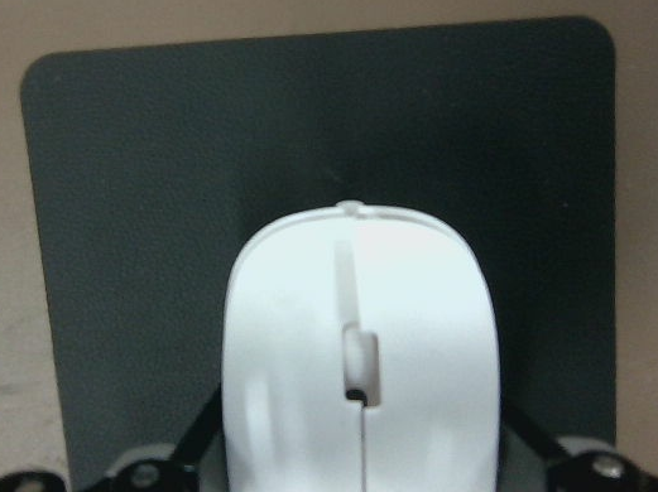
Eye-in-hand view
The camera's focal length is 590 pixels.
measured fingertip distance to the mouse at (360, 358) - 0.045 m
